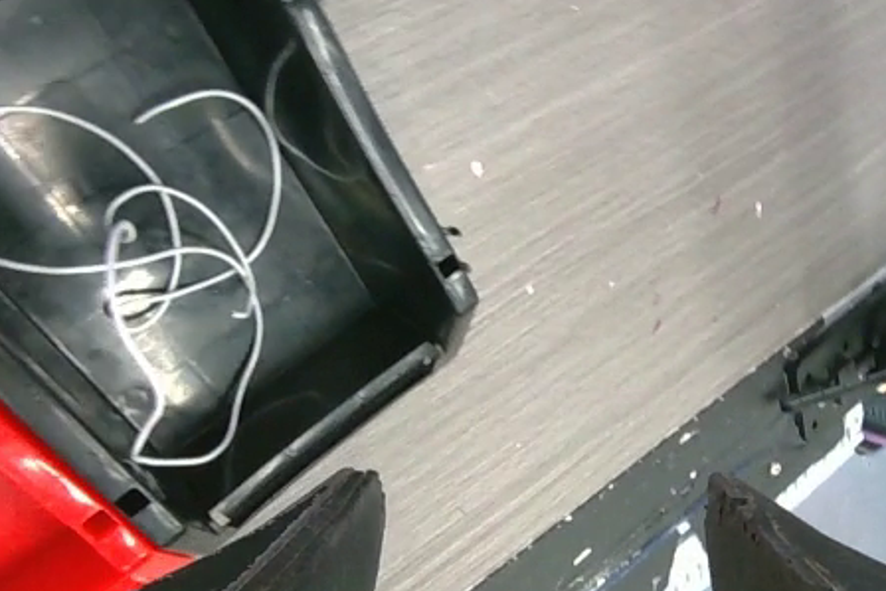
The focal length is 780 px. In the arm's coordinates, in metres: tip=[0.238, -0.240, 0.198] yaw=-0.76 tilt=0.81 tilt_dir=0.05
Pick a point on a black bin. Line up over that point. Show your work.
Black bin: pixel (97, 16)
Spot straight below the gripper: (261, 313)
Gap right in the picture: about -0.039 m
Gap up in the picture: about 0.096 m
Picture right, in the arm's axes = (cos(yaw), sin(yaw)) = (cos(-0.76), sin(-0.76)) = (0.725, -0.689)
Picture up, in the arm's axes = (-sin(yaw), cos(yaw)) = (0.689, 0.725)
Move = gap right * picture right + gap up * picture up = -0.039 * (0.725, -0.689) + 0.096 * (0.689, 0.725) = (0.038, 0.096) m
Goal = tip + move = (0.238, -0.240) + (0.038, 0.096) = (0.276, -0.144) m
Length of the move = sqrt(0.038^2 + 0.096^2) = 0.103 m
Lined up already (within 0.02 m)? 0.103 >= 0.02, so no
